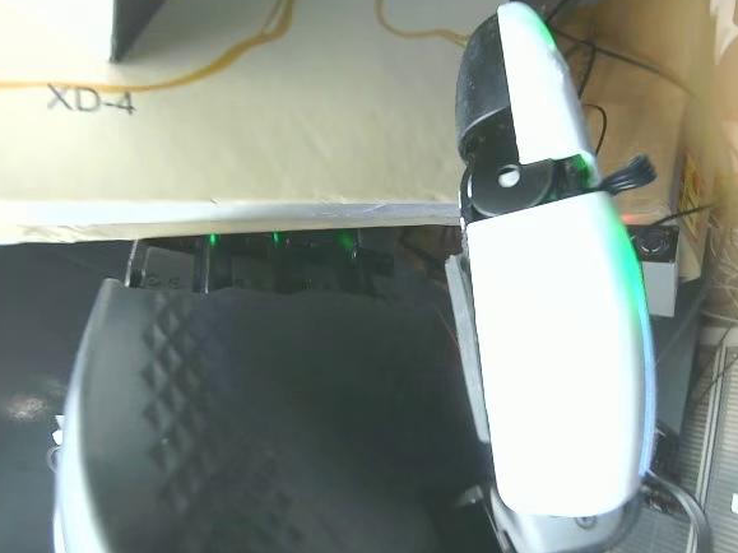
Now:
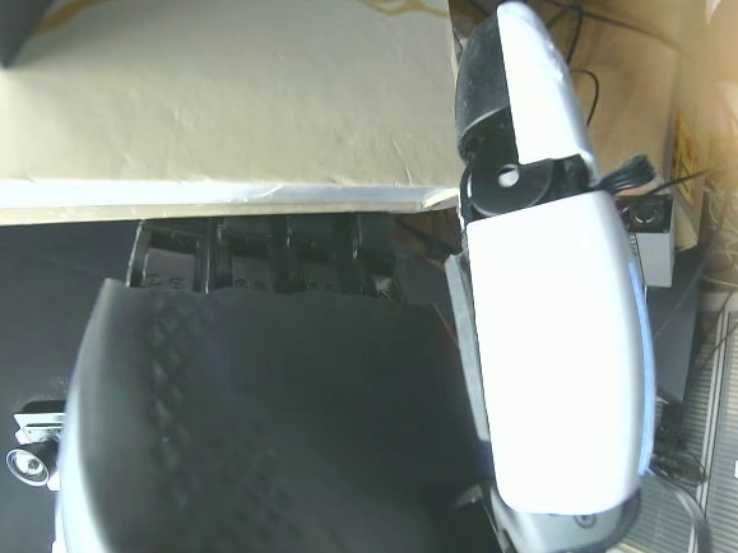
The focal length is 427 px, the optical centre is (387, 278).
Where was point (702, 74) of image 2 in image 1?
[709, 112]
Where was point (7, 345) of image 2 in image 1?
[15, 341]
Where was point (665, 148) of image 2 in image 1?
[672, 181]
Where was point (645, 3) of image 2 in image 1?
[656, 42]
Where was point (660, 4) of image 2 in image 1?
[671, 44]
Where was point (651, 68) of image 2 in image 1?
[661, 104]
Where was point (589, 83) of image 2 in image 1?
[598, 117]
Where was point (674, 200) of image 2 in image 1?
[680, 231]
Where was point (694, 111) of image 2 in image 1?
[700, 147]
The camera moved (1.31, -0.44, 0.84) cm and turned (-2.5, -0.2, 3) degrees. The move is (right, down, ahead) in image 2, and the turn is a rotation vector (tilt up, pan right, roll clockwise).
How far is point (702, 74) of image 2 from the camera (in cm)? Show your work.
Match in image 1: (709, 112)
Lens distortion: too large to triangulate
Depth by eye ≈ 56.3 cm
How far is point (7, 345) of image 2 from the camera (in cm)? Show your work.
Match in image 1: (15, 341)
Lens distortion: too large to triangulate
Depth by eye ≈ 49.4 cm
